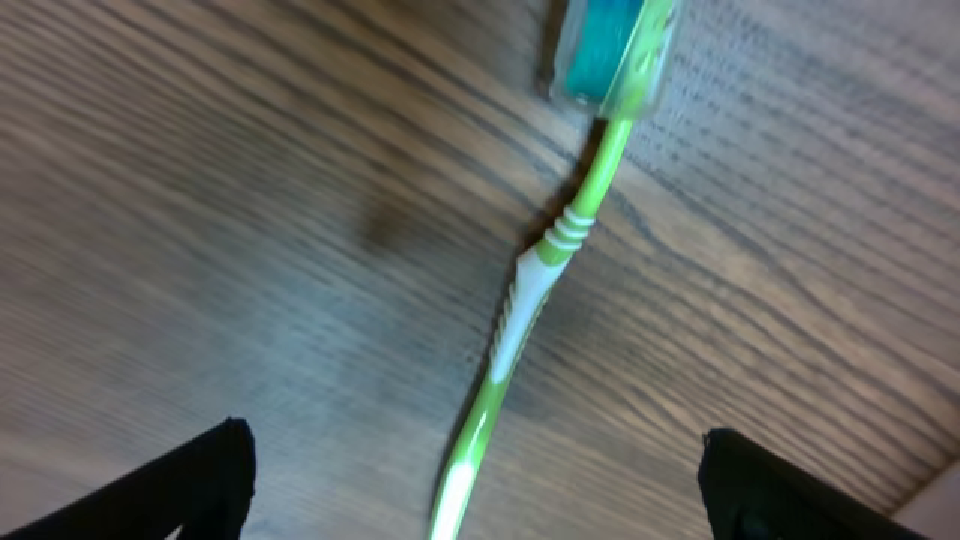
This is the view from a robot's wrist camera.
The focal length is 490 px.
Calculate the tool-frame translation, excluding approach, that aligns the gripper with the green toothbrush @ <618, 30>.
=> 29 millimetres right and 73 millimetres up
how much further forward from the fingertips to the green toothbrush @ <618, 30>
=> 39 millimetres
